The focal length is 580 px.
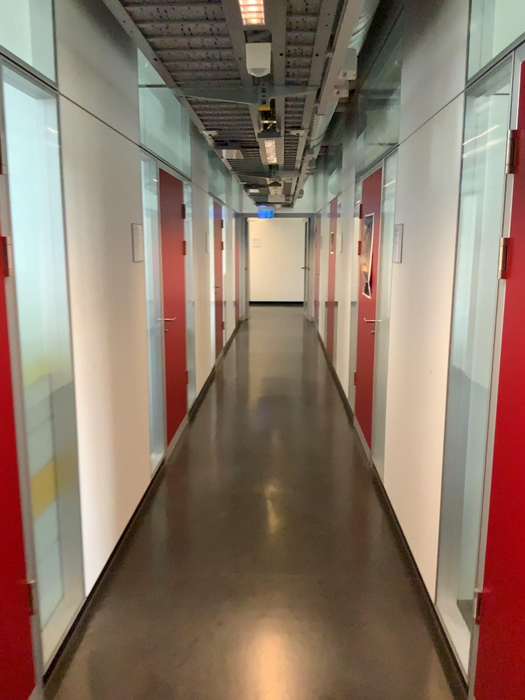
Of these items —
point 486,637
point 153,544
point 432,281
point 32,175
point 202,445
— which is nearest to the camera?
point 486,637

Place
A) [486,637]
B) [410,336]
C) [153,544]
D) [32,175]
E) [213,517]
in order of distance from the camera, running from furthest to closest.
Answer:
[213,517] → [153,544] → [410,336] → [32,175] → [486,637]

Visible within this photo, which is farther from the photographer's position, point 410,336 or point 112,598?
point 410,336

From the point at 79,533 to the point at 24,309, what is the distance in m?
1.15

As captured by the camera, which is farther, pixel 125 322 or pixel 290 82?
pixel 125 322

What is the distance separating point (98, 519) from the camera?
2691 millimetres

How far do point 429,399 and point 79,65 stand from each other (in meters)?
2.02

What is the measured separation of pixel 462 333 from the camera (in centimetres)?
234

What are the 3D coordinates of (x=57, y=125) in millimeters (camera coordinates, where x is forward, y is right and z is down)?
(2182, -764, -811)

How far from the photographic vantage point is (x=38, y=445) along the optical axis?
2.12 meters

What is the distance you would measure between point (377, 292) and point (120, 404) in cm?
181

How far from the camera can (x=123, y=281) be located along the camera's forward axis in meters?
3.12

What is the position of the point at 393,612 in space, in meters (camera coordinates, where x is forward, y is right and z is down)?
(2.55, 0.58, 1.18)

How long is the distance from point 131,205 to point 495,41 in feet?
6.28

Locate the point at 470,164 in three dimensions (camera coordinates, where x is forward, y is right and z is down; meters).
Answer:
(2.27, 0.82, -0.70)

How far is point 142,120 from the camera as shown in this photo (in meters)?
3.38

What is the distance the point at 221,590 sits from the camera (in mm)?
2719

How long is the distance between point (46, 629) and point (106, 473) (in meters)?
0.80

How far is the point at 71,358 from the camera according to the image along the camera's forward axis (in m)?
2.40

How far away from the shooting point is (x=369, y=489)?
12.4 feet

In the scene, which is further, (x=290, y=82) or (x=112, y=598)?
(x=112, y=598)

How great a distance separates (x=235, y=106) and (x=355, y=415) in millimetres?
2827

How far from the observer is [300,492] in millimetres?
3779
